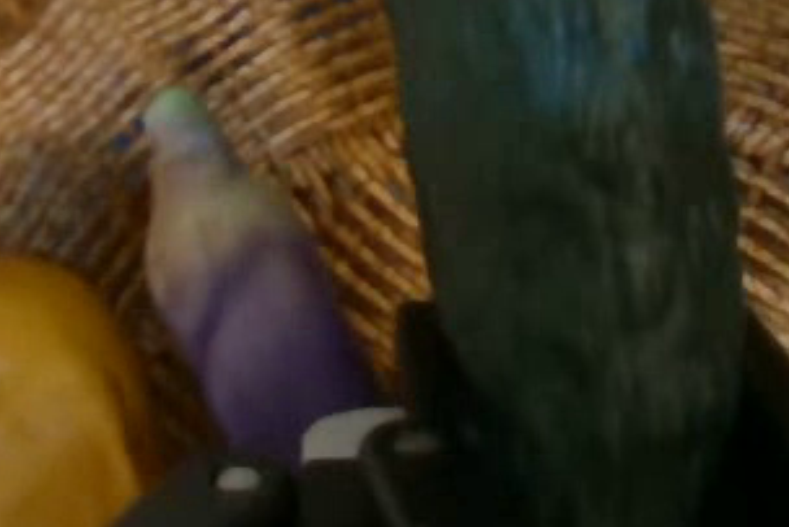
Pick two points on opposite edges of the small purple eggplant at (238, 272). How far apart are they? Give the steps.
True span ≈ 3.0 cm
Edge pixels: (163, 311), (310, 235)
Apparent span = √((310 - 163)² + (311 - 235)²) = 165 px
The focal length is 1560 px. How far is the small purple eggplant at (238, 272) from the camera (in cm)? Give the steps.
Depth = focal length · true span / apparent span = 1560 · 3.0 / 165 = 28.4 cm
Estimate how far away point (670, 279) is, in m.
0.145
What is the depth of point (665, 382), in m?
0.146
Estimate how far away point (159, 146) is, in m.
0.279
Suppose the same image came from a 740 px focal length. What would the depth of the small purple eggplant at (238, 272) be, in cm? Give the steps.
Depth = focal length · true span / apparent span = 740 · 3.0 / 165 = 13.5 cm
